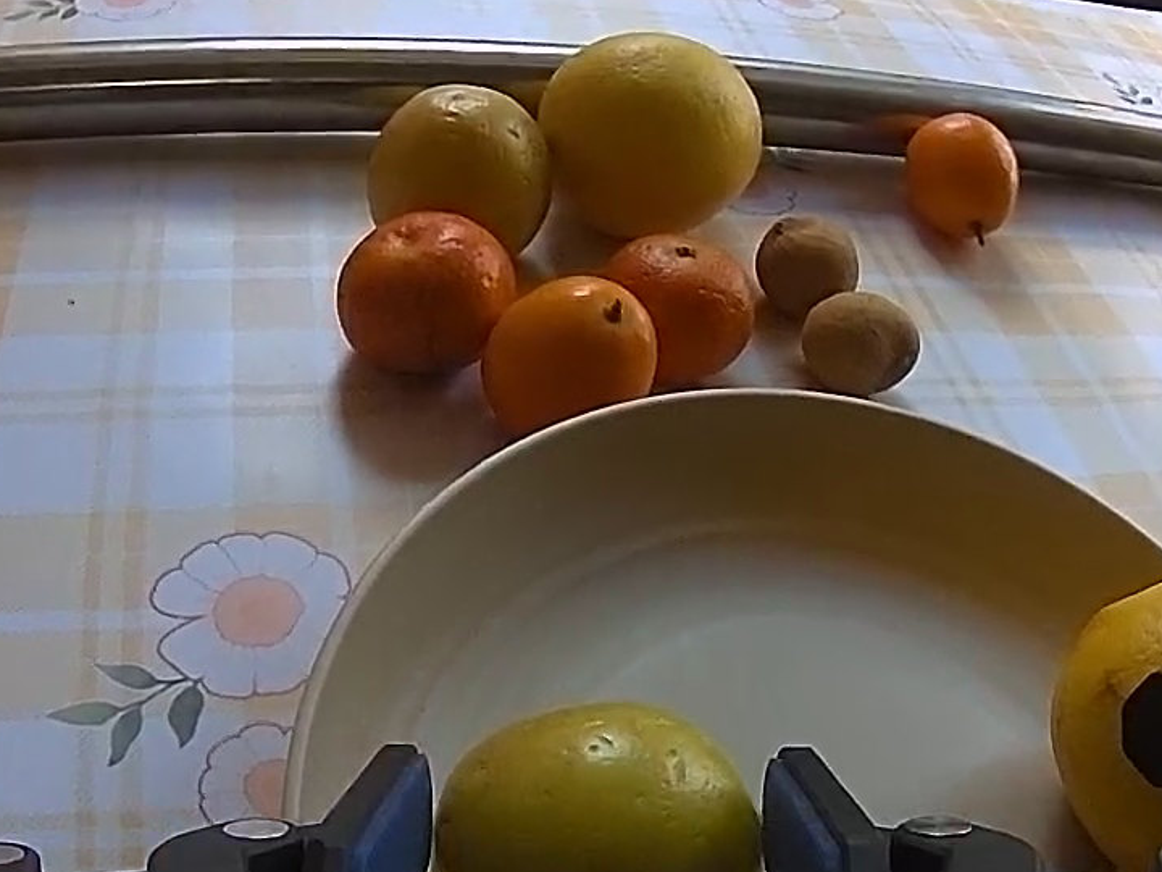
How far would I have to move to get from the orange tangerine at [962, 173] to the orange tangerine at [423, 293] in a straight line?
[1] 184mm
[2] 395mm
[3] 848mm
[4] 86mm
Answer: 1
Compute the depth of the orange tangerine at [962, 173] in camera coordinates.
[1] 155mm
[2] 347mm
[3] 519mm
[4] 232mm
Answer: 2
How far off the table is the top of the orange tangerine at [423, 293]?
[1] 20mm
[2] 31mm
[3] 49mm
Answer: 2
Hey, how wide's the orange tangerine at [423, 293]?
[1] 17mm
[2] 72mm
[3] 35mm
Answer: 3
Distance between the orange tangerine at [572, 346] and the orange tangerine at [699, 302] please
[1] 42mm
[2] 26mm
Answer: 1
